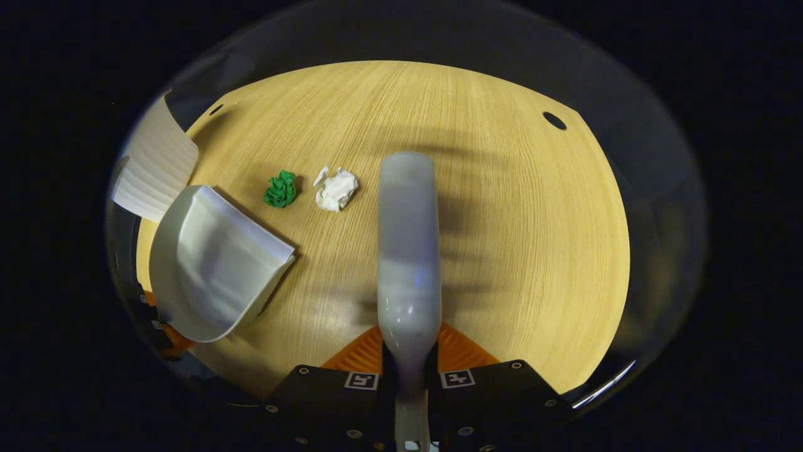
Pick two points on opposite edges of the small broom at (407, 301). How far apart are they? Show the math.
Physical size ~ 3.6 cm
Opposite edges: (377, 301), (441, 301)
Size in pixels = 441 - 377 = 64 px
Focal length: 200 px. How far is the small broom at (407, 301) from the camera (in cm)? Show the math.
Depth = focal length * physical size / size in pixels = 200 * 3.6 / 64 = 11.2 cm
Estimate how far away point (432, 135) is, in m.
0.223
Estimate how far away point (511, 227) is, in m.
0.189
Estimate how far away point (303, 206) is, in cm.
19.1
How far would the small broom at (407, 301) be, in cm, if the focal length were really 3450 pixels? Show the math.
Depth = focal length * physical size / size in pixels = 3450 * 3.6 / 64 = 194.1 cm
